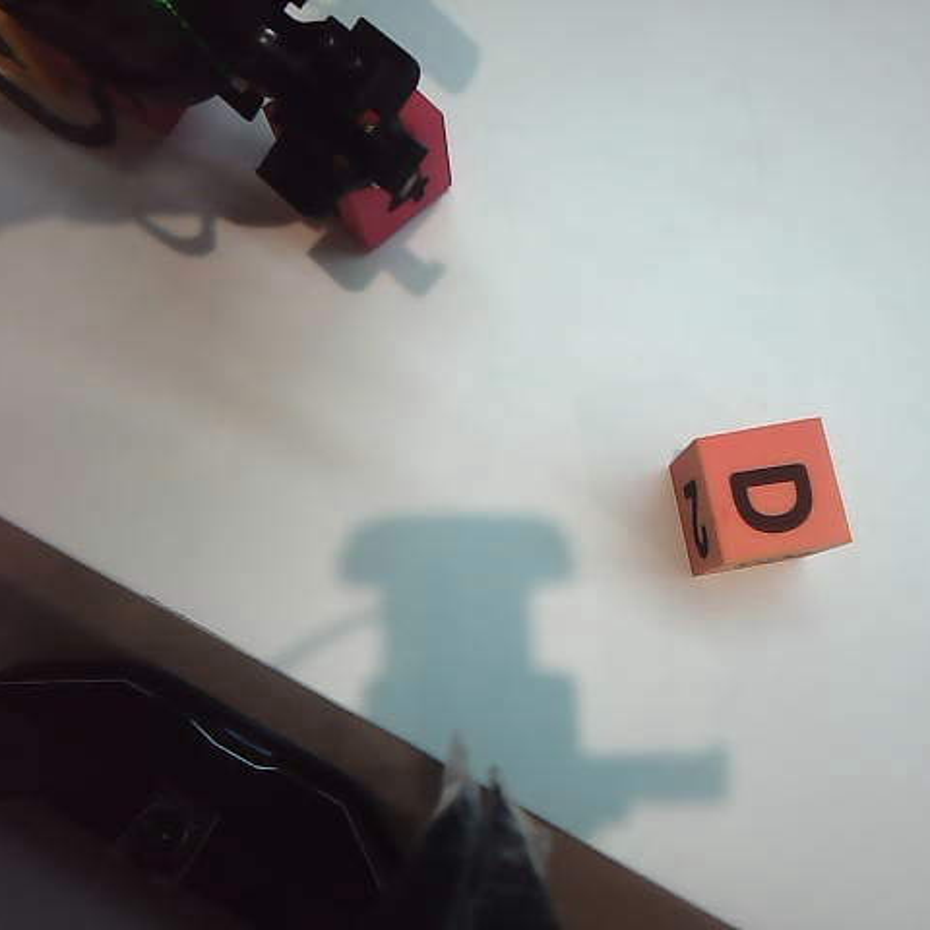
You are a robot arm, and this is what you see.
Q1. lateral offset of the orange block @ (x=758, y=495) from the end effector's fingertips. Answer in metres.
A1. right: 0.080

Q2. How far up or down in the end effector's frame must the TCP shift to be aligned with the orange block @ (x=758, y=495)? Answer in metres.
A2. down: 0.105

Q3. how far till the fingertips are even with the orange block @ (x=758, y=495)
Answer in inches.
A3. 8.7

